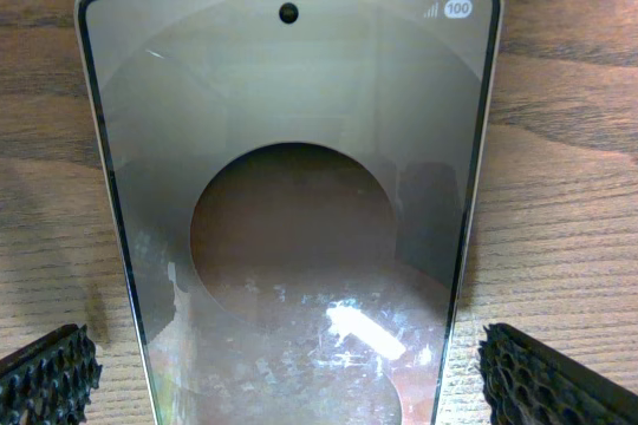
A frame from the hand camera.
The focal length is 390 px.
Input: Give the straight-line distance between the phone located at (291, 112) and the tool tip. (Unit: cm) No need to be exact. Spell it out.
Output: six centimetres
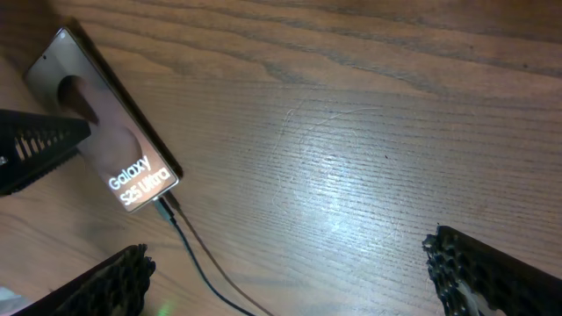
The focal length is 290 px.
Input: Give the straight-line distance between the phone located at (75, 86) and the tool tip. (Unit: cm) No need to be exact. Spell it out.
Output: twenty-seven centimetres
